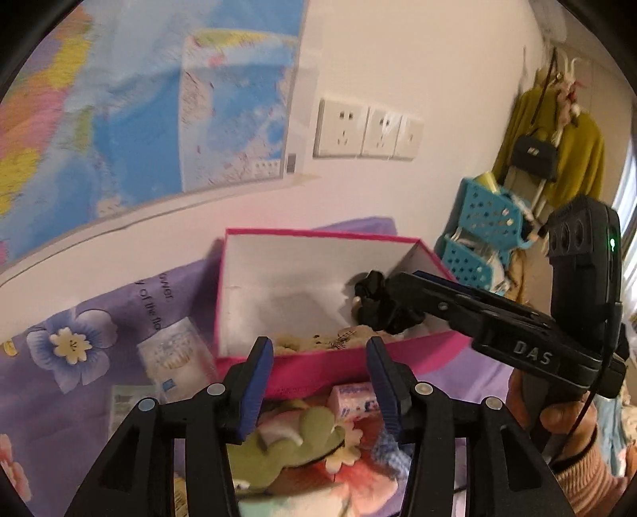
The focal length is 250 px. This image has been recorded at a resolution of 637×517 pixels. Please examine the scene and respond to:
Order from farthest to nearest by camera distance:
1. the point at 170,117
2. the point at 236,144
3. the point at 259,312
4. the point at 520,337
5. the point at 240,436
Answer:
the point at 259,312 > the point at 236,144 > the point at 170,117 > the point at 520,337 > the point at 240,436

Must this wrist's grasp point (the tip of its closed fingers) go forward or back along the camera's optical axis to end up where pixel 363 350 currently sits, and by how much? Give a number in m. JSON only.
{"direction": "forward", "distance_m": 0.057}

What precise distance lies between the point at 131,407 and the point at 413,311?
1.207 ft

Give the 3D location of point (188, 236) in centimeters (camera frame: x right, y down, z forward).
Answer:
(-16.3, -5.3, 27.1)

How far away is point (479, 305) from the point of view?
11.1cm

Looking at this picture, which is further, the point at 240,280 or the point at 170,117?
the point at 240,280

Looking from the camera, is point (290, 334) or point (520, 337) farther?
point (290, 334)

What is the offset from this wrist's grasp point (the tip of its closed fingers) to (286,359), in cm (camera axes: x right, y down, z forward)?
(-2.4, 2.3, 3.8)

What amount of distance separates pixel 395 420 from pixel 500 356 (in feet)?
0.24

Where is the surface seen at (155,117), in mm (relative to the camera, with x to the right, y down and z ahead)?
(-161, -158, 160)

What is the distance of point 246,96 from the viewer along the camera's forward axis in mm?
203

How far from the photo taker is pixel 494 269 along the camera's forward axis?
0.67 m

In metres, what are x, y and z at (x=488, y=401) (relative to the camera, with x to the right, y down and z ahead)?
(0.057, 0.041, 0.061)

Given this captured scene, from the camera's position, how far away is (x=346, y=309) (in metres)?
0.35

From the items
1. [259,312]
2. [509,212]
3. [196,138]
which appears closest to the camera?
[196,138]

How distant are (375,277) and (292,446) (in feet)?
0.83

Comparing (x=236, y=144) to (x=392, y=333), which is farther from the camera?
(x=392, y=333)

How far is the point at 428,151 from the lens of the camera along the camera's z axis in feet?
1.46

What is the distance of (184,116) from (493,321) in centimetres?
30.0

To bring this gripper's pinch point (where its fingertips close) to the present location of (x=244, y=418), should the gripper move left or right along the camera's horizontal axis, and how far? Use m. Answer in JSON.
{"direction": "left", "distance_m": 0.024}

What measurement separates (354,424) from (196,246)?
0.28 m

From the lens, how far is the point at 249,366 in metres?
0.09

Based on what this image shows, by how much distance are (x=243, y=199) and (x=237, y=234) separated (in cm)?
5.0

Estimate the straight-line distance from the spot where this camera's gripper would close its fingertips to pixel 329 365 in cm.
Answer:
7.1

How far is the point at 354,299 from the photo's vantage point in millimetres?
344

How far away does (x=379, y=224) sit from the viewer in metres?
0.47

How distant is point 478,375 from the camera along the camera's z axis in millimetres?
283
